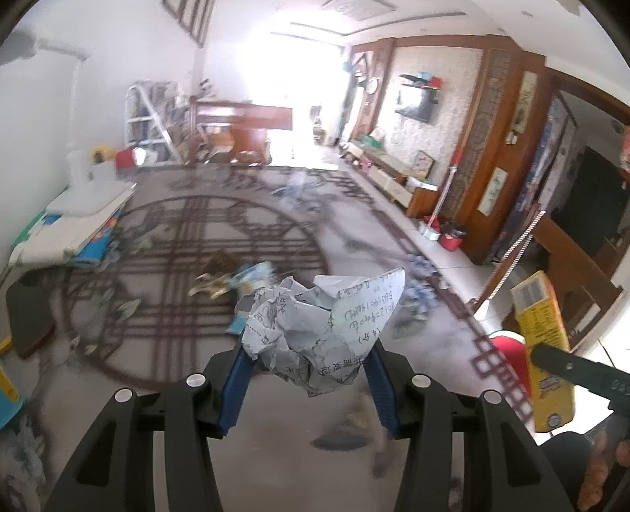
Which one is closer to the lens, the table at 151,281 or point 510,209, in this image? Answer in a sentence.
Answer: The table at 151,281 is closer.
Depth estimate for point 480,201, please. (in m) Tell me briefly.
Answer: About 2.09 meters from the camera.
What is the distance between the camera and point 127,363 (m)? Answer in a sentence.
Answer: I'd say 0.19 meters.
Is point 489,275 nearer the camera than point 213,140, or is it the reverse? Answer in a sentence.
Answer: It's point 213,140.
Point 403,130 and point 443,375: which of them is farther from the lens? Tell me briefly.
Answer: Looks like point 403,130.
